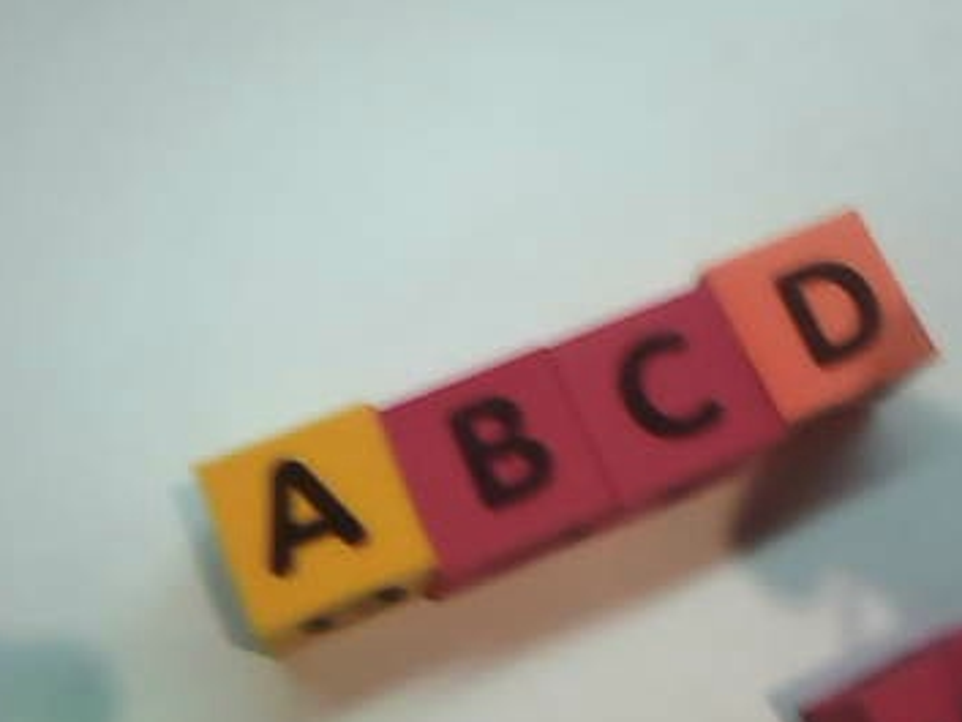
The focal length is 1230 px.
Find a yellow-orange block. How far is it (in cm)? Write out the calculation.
Location: (325, 540)
Endpoints: (282, 433), (351, 614)
Apparent size = √((351 − 282)² + (614 − 433)²) = 194 px
Actual size ≈ 5.1 cm
Depth = focal length × actual size / apparent size = 1230 × 5.1 / 194 = 32.3 cm
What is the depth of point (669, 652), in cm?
36.9
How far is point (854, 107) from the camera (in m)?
0.428
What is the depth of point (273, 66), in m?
0.422
